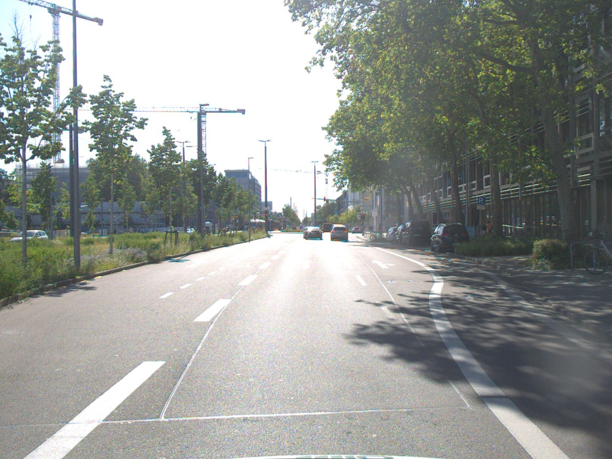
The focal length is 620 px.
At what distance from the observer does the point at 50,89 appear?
15.1m

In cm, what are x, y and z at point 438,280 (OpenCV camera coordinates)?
(370, 134, 1718)

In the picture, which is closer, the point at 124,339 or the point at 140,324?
the point at 124,339

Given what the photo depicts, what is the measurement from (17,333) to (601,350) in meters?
7.98

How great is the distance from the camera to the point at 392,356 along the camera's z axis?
7267mm

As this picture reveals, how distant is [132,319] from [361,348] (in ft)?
14.0

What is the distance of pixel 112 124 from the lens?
20.8 m

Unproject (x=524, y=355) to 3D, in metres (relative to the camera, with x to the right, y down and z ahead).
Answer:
(2.64, 1.44, 7.43)

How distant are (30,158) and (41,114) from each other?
1348 mm

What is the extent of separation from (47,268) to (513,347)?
11889 millimetres

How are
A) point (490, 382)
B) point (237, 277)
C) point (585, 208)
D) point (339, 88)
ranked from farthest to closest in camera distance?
point (585, 208) > point (339, 88) > point (237, 277) > point (490, 382)

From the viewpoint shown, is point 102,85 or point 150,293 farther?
point 102,85

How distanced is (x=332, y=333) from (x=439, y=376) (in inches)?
103

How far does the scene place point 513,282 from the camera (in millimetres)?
16685

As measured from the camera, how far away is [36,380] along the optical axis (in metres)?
6.15

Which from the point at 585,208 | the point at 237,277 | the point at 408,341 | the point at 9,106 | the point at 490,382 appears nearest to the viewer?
the point at 490,382

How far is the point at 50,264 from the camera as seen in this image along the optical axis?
52.6 feet

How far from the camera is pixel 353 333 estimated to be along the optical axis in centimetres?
879

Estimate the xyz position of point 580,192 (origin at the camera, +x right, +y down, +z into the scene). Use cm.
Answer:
(1759, -225, 3934)

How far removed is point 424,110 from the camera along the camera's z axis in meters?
24.5

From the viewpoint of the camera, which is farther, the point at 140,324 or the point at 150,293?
the point at 150,293

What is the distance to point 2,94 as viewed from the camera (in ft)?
47.2

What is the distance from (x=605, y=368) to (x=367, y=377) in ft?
8.91
